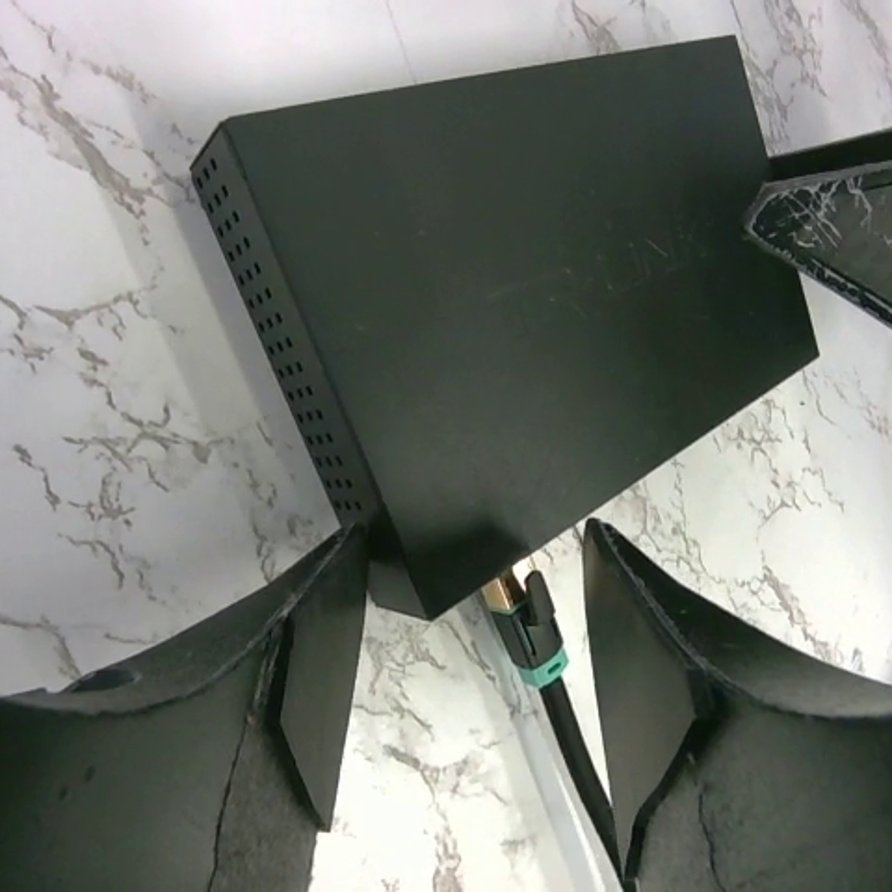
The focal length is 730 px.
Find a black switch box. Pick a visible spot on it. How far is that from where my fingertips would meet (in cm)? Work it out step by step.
Where the fingertips would meet: pixel (470, 540), depth: about 14.9 cm
Black switch box: pixel (511, 298), depth: about 15.8 cm
Forward = object depth - fingertip depth = 15.8 - 14.9 = 0.9 cm
Right of the fingertips: about 0.9 cm
Down from the fingertips: about -5.1 cm
Total distance = sqrt(forward^2 + right^2 + down^2) = sqrt(0.9^2 + 0.9^2 + (-5.1)^2) = 5.3 cm
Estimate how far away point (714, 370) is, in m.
0.20
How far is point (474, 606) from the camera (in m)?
0.18
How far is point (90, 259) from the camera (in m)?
0.13
